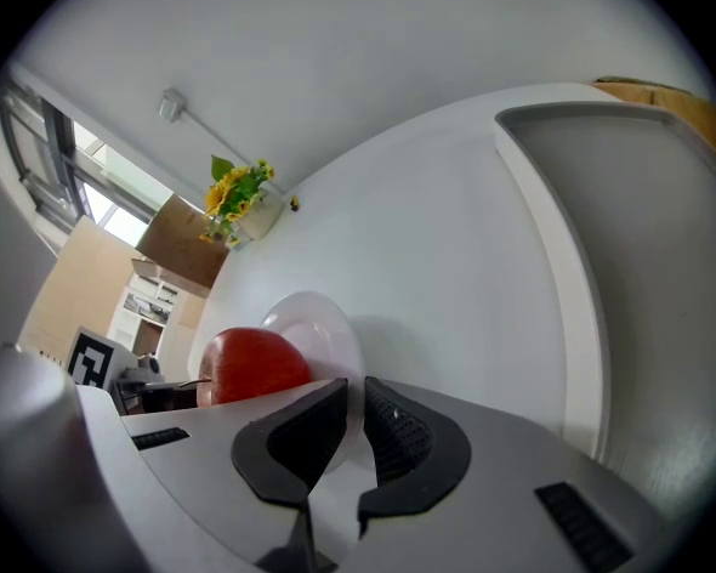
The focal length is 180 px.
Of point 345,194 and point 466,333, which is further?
point 345,194

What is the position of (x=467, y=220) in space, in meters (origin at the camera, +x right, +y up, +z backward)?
(0.087, 0.052, -0.128)

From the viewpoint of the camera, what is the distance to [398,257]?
0.153 metres

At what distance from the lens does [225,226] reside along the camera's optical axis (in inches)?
14.13

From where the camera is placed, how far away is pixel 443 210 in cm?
14.6

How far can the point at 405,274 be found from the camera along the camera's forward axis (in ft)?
0.463

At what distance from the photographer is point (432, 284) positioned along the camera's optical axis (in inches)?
4.91

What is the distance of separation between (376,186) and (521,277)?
0.198m

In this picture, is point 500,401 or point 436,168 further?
point 436,168

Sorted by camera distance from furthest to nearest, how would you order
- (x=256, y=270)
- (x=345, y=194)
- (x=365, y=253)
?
(x=256, y=270), (x=345, y=194), (x=365, y=253)

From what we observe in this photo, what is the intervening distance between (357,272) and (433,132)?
0.240 metres

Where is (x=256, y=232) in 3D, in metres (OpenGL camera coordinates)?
(-0.248, 0.134, -0.403)

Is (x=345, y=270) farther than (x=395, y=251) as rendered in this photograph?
Yes

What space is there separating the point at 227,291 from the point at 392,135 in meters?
0.536

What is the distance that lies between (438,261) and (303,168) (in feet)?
1.849

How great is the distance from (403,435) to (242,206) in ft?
1.495

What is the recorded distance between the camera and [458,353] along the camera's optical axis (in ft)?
0.314

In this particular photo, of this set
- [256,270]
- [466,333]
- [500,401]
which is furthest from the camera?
[256,270]

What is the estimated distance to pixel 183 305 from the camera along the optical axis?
1.132 meters

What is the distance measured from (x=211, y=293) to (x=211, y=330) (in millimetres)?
273

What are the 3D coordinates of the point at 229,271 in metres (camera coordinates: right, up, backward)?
(-0.414, 0.051, -0.517)

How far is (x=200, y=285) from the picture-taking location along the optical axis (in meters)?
0.682

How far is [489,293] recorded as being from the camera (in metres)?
0.099
